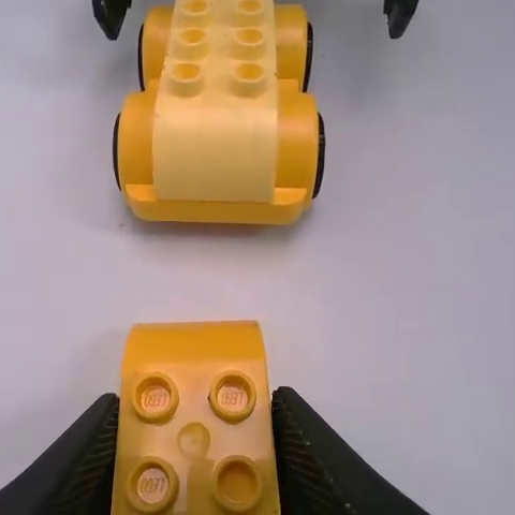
Input: In the wrist camera image, what side-to-side and up-down translation aligns the tool tip with the curved yellow block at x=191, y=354?
Output: Shift 0.1 cm to the left and 1.4 cm up.
